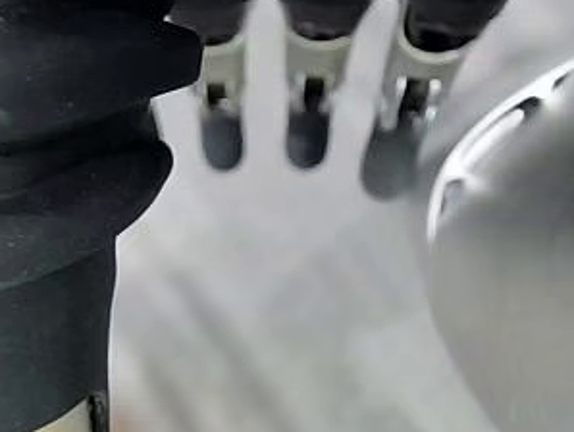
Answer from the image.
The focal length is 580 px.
Depth-wise, of the spot at pixel (52,351) and the spot at pixel (224,398), the nearer is the spot at pixel (52,351).
Depth-wise, of the spot at pixel (141,87) and the spot at pixel (286,407), the nearer is the spot at pixel (141,87).
Depth-wise, of the spot at pixel (224,419) and the spot at pixel (166,78), the nearer is the spot at pixel (166,78).
The z-distance from the camera to the spot at pixel (338,280) is 610 mm.
The distance separating the spot at pixel (52,351) and the spot at pixel (224,398) is roughly 617 mm.
